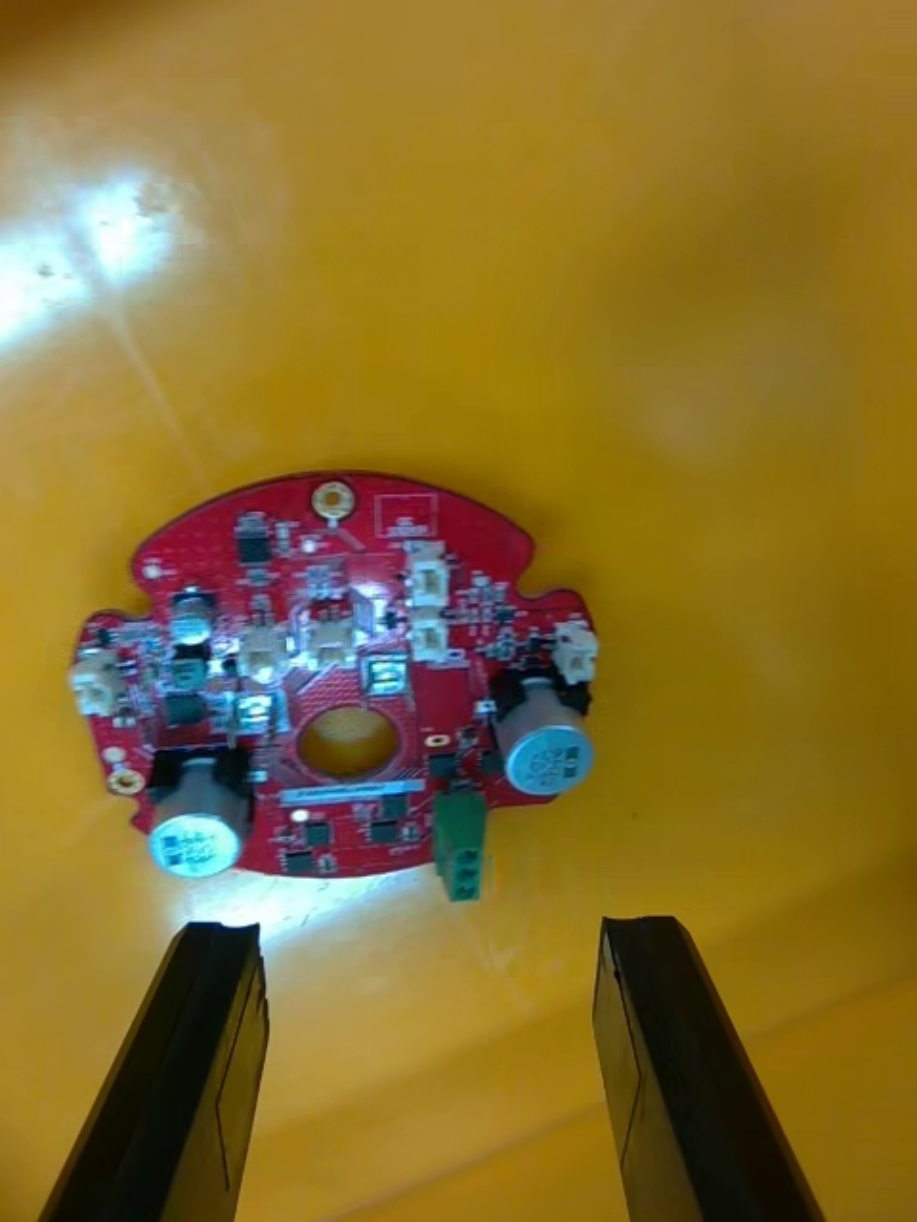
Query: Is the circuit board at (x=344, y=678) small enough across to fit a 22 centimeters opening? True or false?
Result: true
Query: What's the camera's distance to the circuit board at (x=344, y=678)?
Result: It's about 134 millimeters away.
